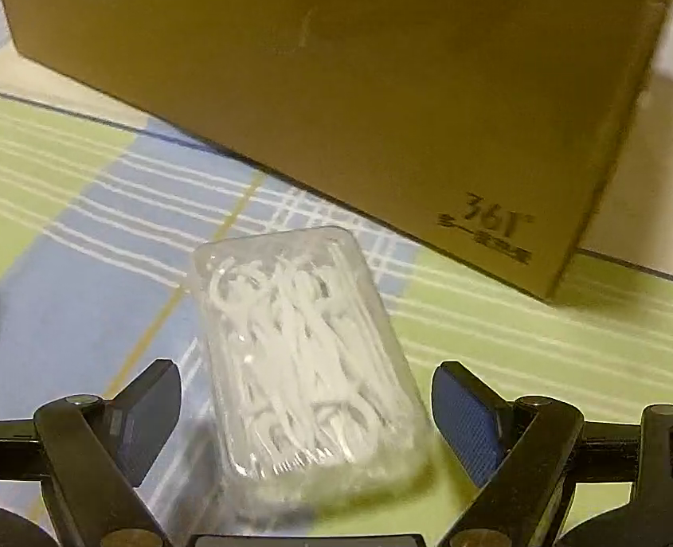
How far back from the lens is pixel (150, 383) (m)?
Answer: approx. 0.117 m
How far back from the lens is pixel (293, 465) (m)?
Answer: approx. 0.153 m
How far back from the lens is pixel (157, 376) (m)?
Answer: approx. 0.120 m
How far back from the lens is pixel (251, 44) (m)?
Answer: approx. 0.208 m
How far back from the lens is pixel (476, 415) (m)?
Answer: approx. 0.114 m
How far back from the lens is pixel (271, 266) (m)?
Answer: approx. 0.186 m
